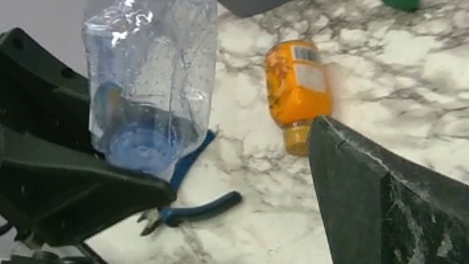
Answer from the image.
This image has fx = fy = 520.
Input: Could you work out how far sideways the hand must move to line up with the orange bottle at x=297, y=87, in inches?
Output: Should be 5.3in right.
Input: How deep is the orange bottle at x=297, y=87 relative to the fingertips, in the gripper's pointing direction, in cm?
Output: I'd say 24.1cm.
